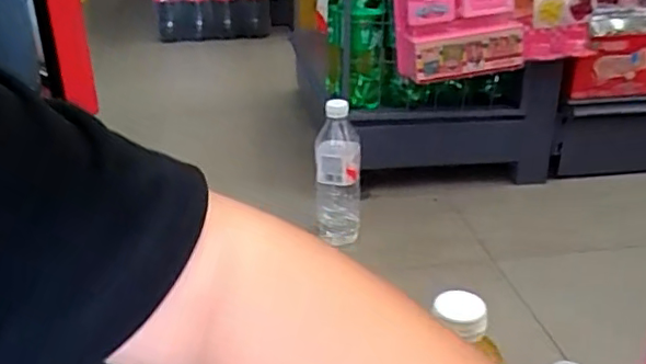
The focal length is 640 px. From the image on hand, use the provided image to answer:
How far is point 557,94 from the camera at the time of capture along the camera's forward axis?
1123 mm

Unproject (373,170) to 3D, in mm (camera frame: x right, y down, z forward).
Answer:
(91, -21, 1140)

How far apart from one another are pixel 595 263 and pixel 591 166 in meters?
0.334

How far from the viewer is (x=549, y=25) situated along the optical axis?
1041 mm

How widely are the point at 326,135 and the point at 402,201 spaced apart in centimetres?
26.0

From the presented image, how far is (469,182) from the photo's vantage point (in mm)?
1163

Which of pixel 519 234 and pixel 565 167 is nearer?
pixel 519 234

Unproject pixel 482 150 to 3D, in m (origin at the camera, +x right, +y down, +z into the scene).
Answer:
(0.286, -0.056, 1.143)

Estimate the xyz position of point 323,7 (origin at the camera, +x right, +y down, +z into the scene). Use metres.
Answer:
(0.001, -0.430, 1.565)

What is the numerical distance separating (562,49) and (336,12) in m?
0.376

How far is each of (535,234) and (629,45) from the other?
385mm

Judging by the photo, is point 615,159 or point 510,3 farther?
point 615,159

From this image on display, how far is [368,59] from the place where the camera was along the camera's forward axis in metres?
1.059

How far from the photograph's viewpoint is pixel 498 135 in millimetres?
1129

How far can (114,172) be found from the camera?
0.228 metres

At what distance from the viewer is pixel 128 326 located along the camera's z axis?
0.232 meters

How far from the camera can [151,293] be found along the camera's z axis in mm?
228

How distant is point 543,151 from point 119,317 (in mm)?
1042

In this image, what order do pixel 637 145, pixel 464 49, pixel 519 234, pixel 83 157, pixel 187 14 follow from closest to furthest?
1. pixel 83 157
2. pixel 464 49
3. pixel 519 234
4. pixel 637 145
5. pixel 187 14

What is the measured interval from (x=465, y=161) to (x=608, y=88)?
281 mm

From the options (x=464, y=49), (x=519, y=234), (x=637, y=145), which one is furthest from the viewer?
(x=637, y=145)

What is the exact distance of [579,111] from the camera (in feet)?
3.744

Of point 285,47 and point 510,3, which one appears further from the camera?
point 285,47
